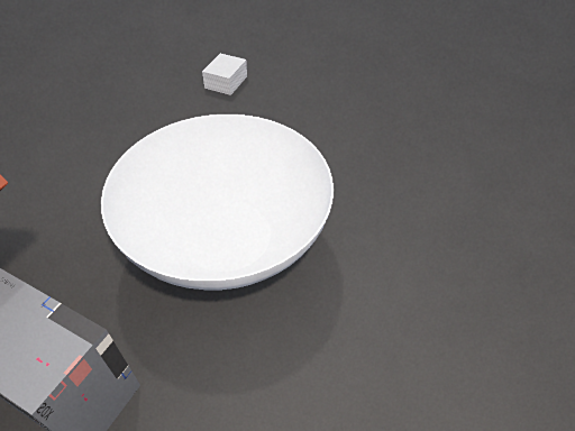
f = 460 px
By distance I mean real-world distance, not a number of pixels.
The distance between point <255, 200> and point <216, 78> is 151 millimetres.
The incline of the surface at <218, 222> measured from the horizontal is 0 deg.
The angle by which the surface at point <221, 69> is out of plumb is 90 deg.
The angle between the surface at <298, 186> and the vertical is 41 deg.
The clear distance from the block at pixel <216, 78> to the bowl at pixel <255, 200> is 103 millimetres.
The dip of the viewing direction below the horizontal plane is 49 deg.
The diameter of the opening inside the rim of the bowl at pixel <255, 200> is 138 millimetres.
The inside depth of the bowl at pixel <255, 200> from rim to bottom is 50 millimetres.
